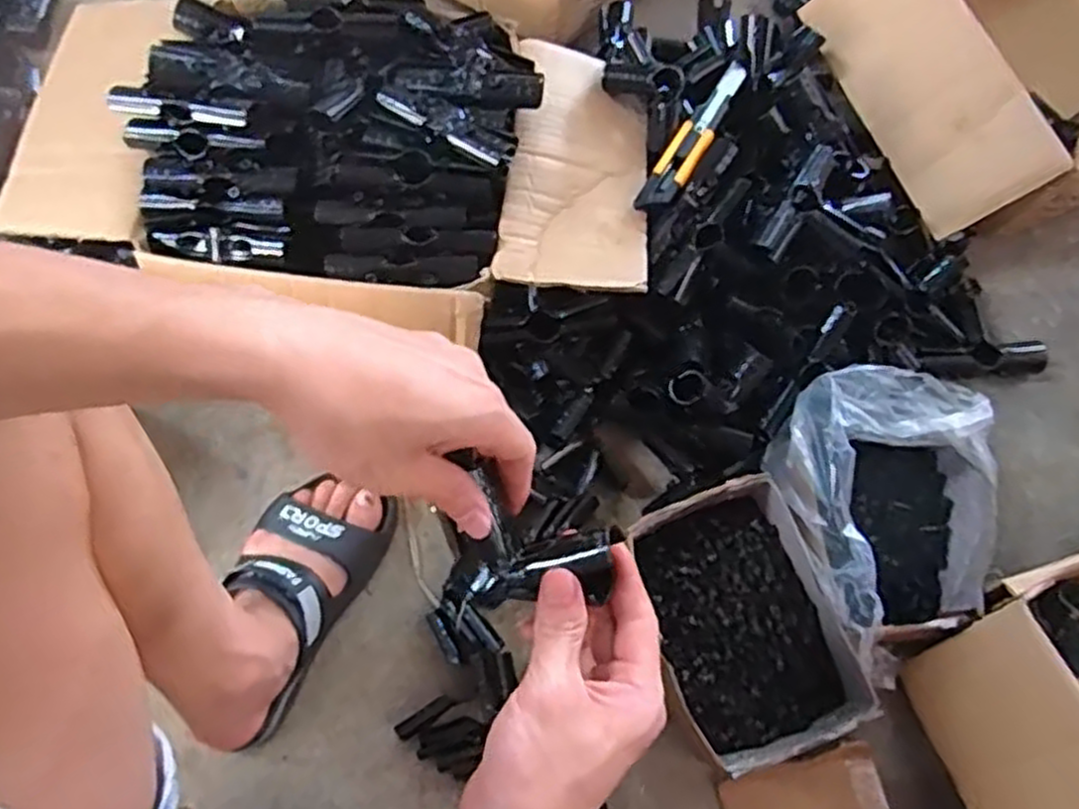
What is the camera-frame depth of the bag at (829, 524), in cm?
68.7
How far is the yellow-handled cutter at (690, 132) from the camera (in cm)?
74.7
